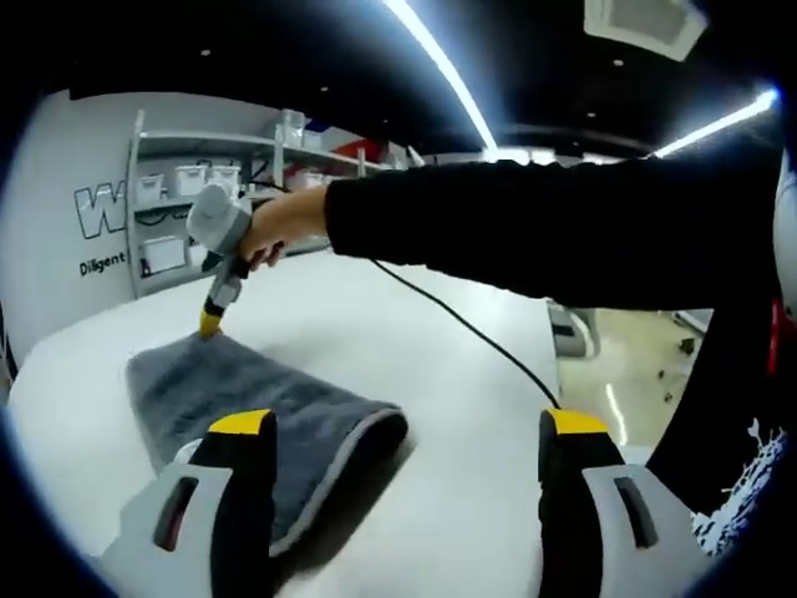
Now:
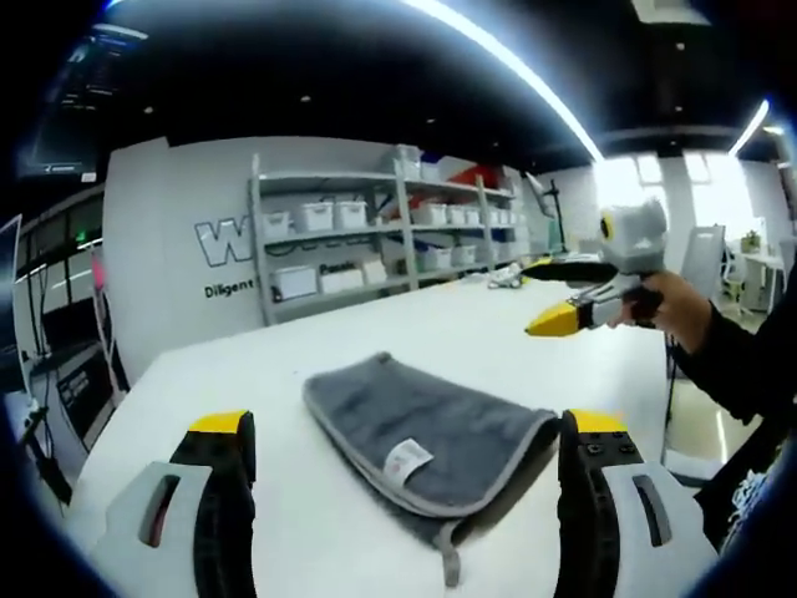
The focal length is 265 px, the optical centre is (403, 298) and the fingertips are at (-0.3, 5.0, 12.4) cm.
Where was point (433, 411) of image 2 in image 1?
[242, 400]
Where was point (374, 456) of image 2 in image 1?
[168, 455]
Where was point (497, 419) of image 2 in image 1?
[314, 413]
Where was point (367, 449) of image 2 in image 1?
[165, 444]
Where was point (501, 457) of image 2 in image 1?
[313, 472]
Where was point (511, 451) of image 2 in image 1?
[326, 463]
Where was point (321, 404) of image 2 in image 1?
[134, 388]
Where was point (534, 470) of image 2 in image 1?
[376, 484]
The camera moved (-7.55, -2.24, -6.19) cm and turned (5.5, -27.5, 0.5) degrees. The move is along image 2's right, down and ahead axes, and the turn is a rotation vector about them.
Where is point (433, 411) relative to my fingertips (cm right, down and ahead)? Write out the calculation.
Same point in image 1: (242, 400)
Lens distortion: too large to triangulate
Estimated depth ≈ 28.7 cm
Right of the camera ≈ 3.6 cm
Down from the camera ≈ 13.2 cm
Offset = (right, down, depth) - fingertips = (3.6, 13.2, 28.7) - (-0.3, 5.0, 12.4) = (3.9, 8.2, 16.3) cm
Between the fingers? no
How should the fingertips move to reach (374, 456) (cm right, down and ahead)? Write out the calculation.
Same point in image 1: (168, 455)
Lens distortion: too large to triangulate
Estimated depth ≈ 22.2 cm
Right of the camera ≈ -2.8 cm
Down from the camera ≈ 15.3 cm
Offset = (right, down, depth) - fingertips = (-2.8, 15.3, 22.2) - (-0.3, 5.0, 12.4) = (-2.5, 10.3, 9.8) cm
Between the fingers? no
